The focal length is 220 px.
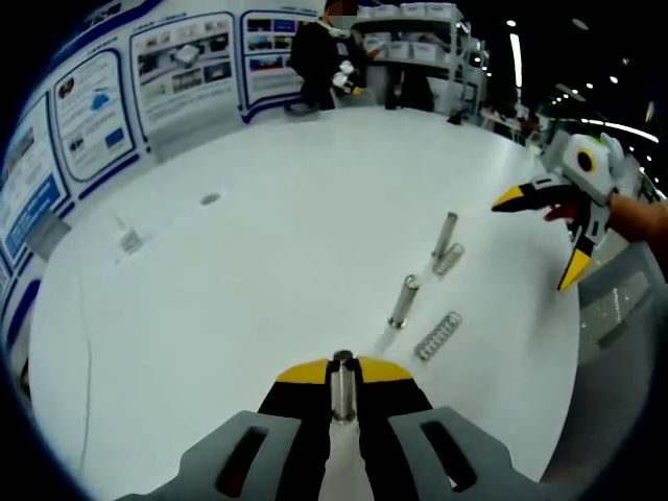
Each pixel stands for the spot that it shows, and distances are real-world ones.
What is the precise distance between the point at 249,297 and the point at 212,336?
5.4 cm

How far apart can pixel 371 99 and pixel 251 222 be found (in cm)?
146.5

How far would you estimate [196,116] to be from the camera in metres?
0.639

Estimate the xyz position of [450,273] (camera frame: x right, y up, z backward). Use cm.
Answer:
(12.4, -2.0, -22.1)

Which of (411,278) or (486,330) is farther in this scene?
(486,330)

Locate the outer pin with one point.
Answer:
[342, 395]

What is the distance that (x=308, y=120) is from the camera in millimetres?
811

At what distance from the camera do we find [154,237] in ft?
0.905

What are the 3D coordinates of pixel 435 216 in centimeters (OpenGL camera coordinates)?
(14.2, 5.7, -29.6)

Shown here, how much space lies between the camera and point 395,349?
167 millimetres

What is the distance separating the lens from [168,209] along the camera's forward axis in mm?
337

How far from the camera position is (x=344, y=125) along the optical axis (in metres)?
0.721

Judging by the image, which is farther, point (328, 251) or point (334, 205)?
point (334, 205)

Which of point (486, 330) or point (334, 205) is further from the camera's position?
point (334, 205)

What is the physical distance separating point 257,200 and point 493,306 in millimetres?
355

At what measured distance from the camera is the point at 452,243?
0.255 metres

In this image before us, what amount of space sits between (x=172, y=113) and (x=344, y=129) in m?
1.621

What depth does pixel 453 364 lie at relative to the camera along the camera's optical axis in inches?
5.95
